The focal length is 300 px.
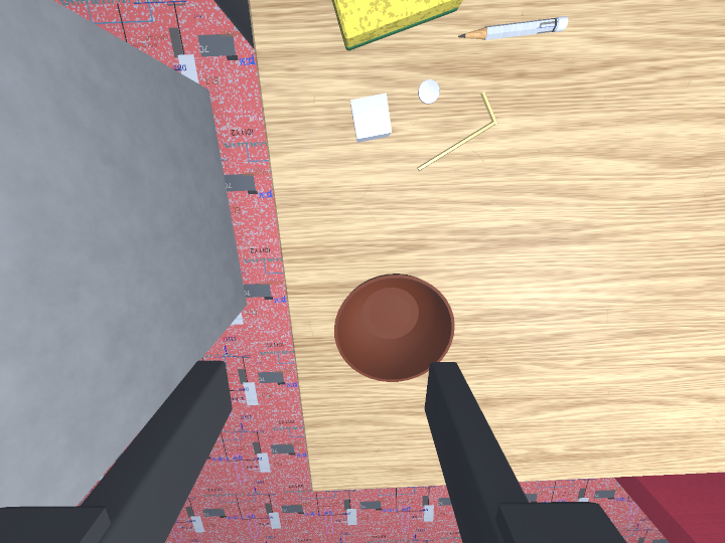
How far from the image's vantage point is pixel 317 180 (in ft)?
0.952

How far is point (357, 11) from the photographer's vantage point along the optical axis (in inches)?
8.93

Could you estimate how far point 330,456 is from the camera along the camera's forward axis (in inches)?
15.73

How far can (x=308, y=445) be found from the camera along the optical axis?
39.4 cm

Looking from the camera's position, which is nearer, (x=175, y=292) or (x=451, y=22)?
(x=451, y=22)

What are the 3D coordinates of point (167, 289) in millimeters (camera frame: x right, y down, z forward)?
(-422, 38, 645)

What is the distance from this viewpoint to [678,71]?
0.267 metres

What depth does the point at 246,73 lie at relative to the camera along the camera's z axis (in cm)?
85.8

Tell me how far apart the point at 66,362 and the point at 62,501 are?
0.611 ft

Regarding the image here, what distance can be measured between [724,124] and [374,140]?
331mm

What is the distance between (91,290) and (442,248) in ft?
1.740

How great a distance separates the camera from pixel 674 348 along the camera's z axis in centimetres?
35.6

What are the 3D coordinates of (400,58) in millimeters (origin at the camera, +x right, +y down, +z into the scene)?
(33, -186, 260)

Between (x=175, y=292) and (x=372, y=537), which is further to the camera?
(x=372, y=537)

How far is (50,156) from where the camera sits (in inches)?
16.19

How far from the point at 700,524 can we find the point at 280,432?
143.1 cm

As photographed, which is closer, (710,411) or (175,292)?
(710,411)
